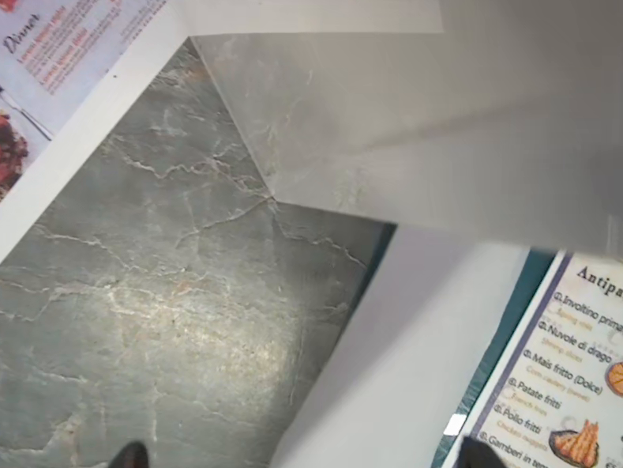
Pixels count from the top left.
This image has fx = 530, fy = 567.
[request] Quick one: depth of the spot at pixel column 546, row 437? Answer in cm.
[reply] 22.8 cm
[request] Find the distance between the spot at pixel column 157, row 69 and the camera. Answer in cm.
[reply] 21.2 cm
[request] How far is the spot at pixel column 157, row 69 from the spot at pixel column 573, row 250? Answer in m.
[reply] 0.178 m
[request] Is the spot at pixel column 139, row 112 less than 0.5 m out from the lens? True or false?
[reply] True
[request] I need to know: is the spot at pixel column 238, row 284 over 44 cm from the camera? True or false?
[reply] False
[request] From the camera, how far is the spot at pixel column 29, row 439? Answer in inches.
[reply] 9.8 in
